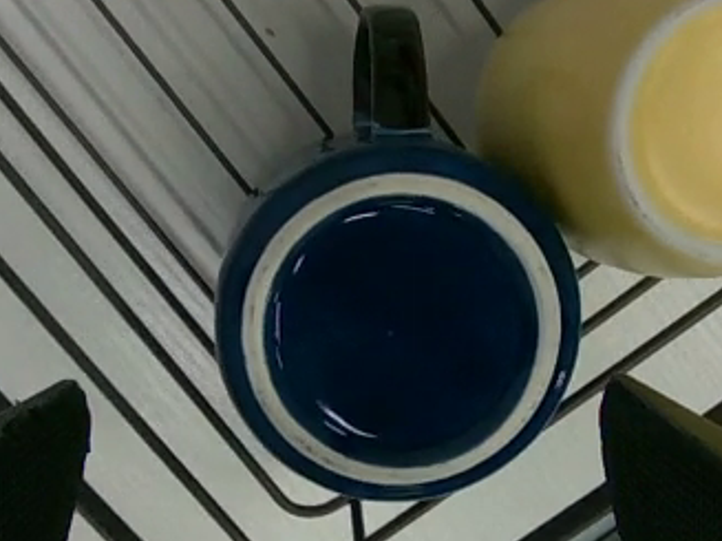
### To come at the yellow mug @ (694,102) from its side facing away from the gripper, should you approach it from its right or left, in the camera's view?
Right

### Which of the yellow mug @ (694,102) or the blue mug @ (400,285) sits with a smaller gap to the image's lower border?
The blue mug

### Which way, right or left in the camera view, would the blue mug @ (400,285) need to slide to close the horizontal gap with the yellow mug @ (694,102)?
Right

